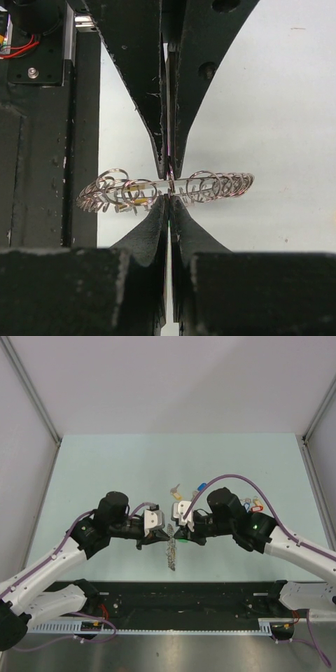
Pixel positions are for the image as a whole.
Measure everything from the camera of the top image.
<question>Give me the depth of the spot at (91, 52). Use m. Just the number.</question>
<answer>0.403</answer>
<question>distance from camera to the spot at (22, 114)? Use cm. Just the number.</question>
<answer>36.7</answer>
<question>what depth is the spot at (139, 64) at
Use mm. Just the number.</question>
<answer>105</answer>
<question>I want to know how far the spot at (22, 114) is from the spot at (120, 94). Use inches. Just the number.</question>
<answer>5.3</answer>
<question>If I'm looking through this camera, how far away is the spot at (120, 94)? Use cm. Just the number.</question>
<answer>38.8</answer>
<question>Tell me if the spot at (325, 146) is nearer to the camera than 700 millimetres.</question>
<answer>Yep</answer>
